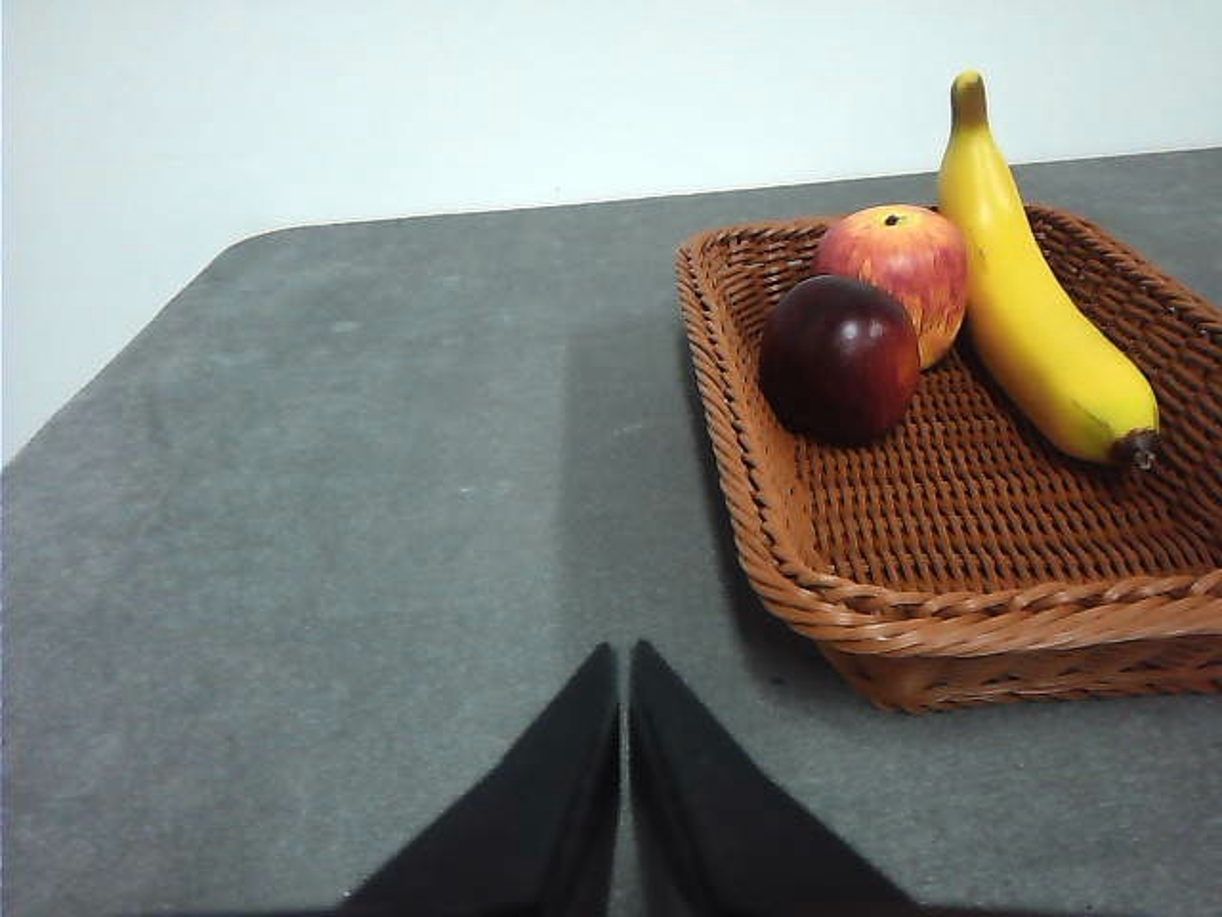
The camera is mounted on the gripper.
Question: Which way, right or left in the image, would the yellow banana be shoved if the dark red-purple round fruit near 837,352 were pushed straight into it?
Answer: Right.

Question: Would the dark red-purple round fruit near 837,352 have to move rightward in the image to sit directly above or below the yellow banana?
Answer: Yes.

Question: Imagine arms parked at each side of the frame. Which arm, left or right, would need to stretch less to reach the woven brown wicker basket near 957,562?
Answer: Right.

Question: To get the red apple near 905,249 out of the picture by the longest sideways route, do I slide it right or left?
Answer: Left.

